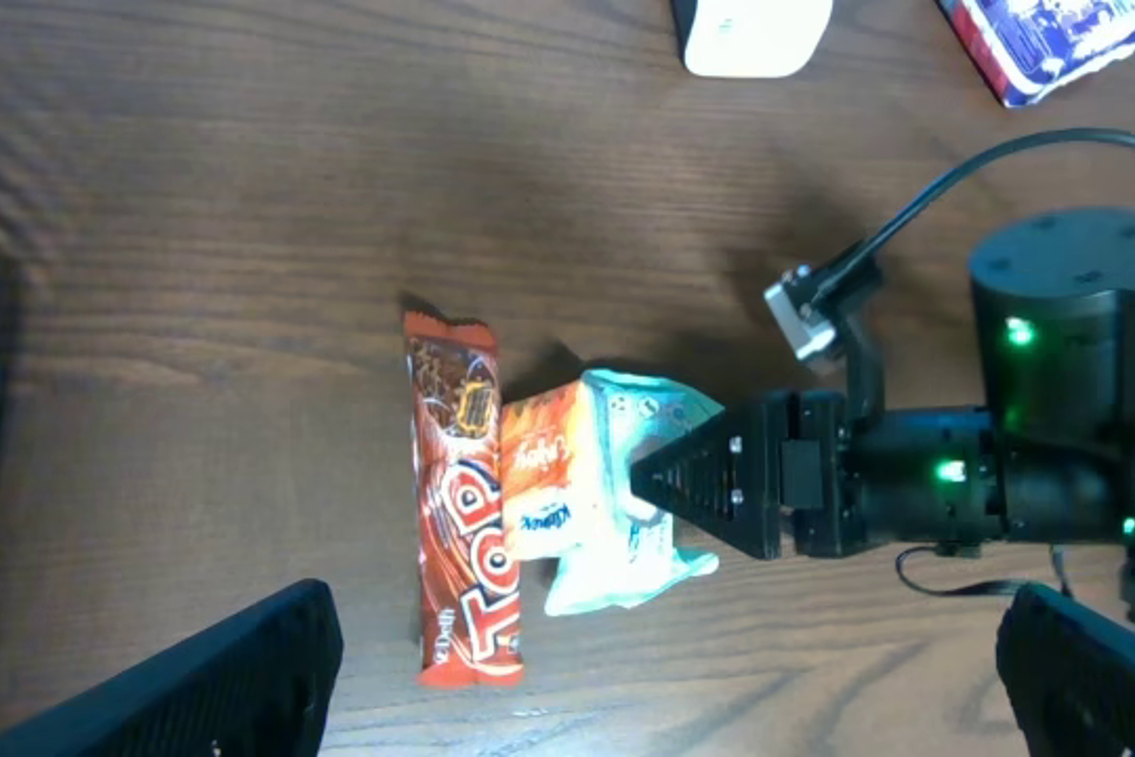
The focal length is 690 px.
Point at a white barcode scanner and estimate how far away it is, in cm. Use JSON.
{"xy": [747, 38], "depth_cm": 42.2}
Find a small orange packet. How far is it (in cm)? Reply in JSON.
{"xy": [555, 507], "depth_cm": 30.4}
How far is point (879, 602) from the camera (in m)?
0.388
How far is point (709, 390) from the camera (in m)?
0.393
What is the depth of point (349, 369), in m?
0.344
